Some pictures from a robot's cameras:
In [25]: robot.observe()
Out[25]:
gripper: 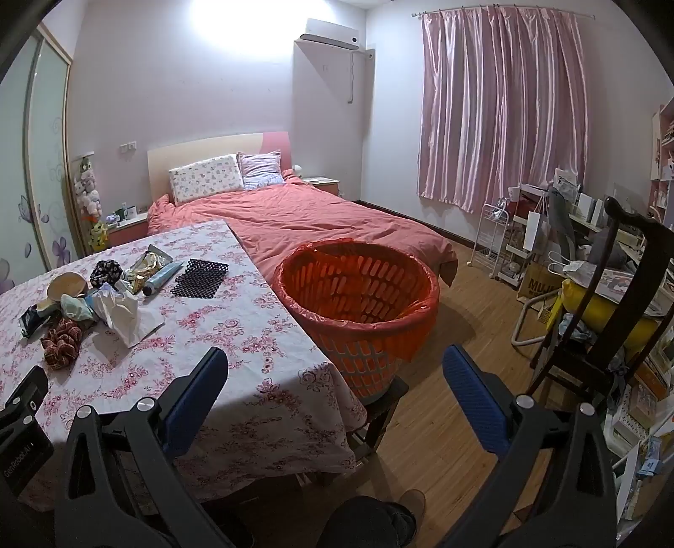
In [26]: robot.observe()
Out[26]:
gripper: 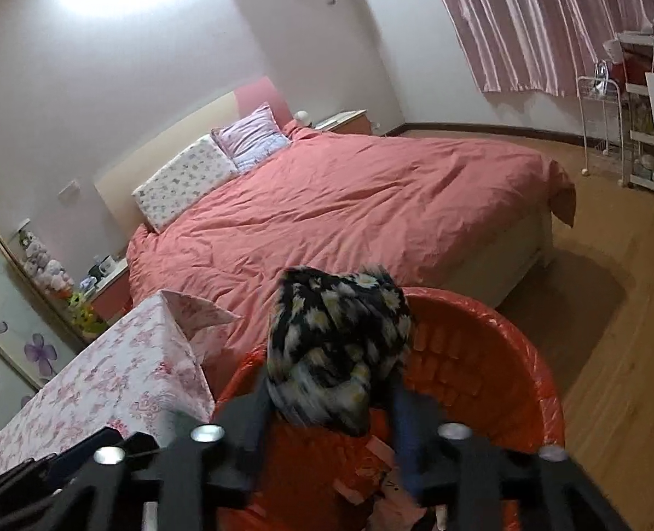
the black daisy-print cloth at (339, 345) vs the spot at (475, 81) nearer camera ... the black daisy-print cloth at (339, 345)
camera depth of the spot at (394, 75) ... 270 cm
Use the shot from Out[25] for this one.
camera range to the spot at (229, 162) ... 211 cm
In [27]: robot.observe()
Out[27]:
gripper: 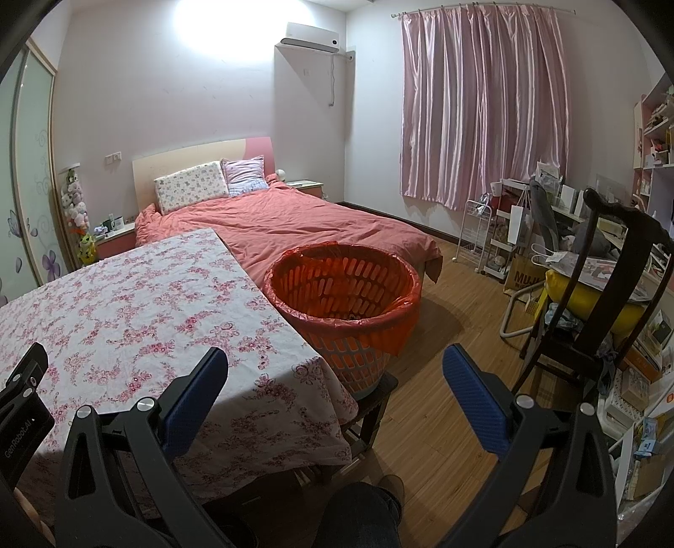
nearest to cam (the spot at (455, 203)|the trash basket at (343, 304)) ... the trash basket at (343, 304)
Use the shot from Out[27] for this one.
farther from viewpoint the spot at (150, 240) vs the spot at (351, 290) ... the spot at (150, 240)
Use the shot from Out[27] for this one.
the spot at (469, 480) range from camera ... 63 cm
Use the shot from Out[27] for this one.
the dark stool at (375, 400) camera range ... 53 cm
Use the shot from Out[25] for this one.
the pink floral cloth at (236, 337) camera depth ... 28 cm
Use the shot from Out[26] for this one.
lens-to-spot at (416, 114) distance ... 284 cm
